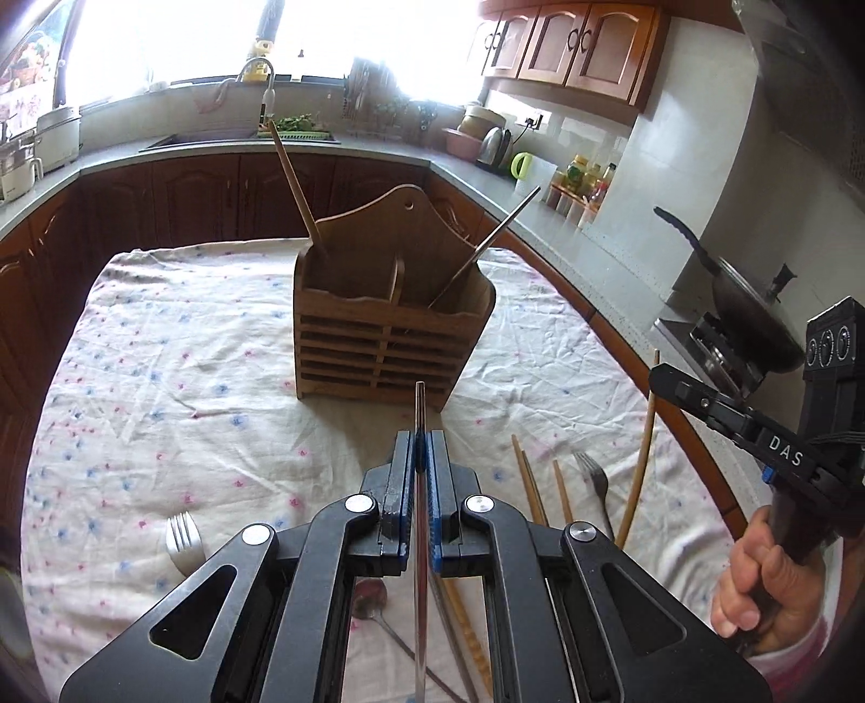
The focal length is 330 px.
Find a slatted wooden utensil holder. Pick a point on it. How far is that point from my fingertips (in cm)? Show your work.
Where the fingertips would meet: pixel (415, 441), depth ≈ 13.1 cm
Slatted wooden utensil holder: pixel (387, 336), depth ≈ 25.3 cm
Ahead = object depth - fingertip depth = 25.3 - 13.1 = 12.2 cm
Right of the fingertips ≈ -2.2 cm
Down from the fingertips ≈ -4.9 cm
Distance = √(ahead² + right² + down²) = √(12.2² + (-2.2)² + (-4.9)²) = 13.3 cm
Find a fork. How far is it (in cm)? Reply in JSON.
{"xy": [596, 478], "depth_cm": 28.9}
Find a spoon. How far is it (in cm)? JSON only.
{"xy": [371, 598], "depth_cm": 17.7}
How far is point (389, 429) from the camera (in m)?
0.296
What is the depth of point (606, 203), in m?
0.818
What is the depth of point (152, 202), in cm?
85.0
